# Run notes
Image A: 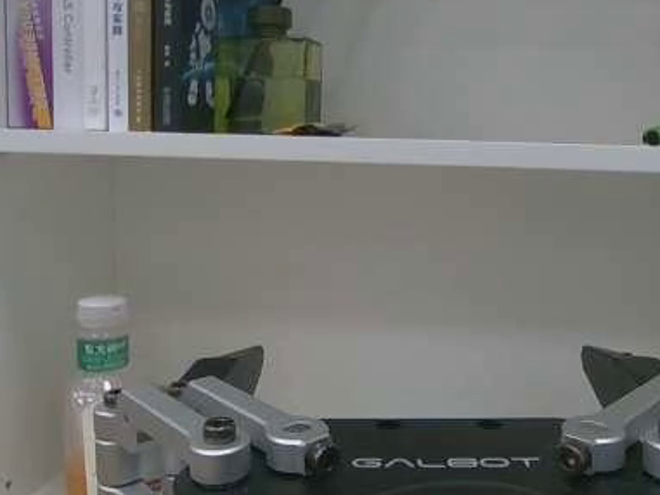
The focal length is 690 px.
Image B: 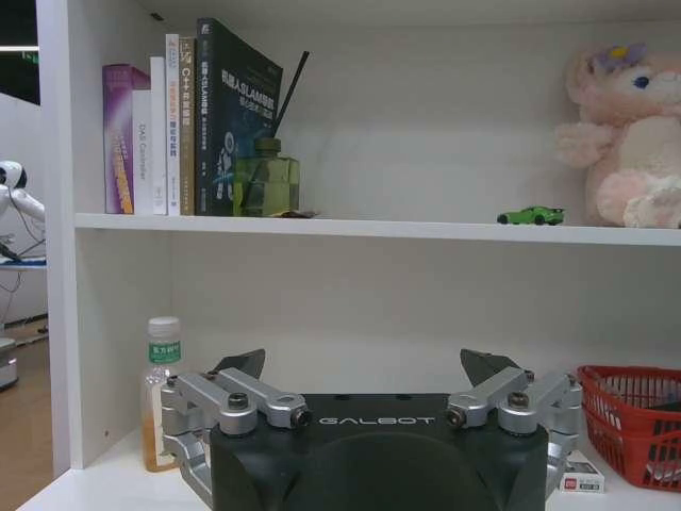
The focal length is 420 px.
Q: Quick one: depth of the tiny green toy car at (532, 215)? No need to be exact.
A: 21 inches
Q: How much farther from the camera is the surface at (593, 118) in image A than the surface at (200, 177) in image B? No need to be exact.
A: 5 inches
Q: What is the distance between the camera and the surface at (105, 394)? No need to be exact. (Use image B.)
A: 24 inches
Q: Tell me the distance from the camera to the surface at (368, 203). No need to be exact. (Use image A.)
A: 29 inches
